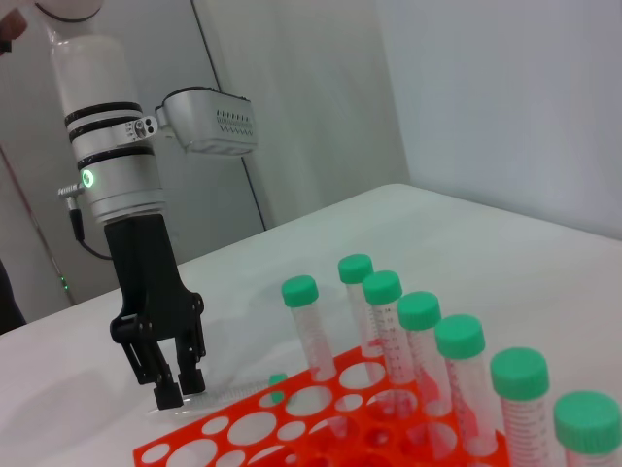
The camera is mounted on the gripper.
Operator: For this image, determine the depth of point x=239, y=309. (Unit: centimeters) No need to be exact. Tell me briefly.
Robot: Roughly 62 centimeters.
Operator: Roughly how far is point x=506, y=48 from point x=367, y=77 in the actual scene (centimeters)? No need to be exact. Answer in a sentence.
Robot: It's about 54 centimeters.
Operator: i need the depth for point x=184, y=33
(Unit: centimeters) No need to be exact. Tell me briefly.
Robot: 171 centimeters, roughly.
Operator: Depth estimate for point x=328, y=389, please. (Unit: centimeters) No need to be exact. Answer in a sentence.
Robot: The depth is 37 centimeters.
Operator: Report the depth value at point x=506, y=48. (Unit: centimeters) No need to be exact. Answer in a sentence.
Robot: I'd say 60 centimeters.
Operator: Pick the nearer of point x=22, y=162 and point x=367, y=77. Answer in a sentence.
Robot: Point x=367, y=77 is closest.
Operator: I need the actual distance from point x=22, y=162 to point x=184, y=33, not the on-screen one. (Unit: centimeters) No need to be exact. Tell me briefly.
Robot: Roughly 58 centimeters in a straight line.
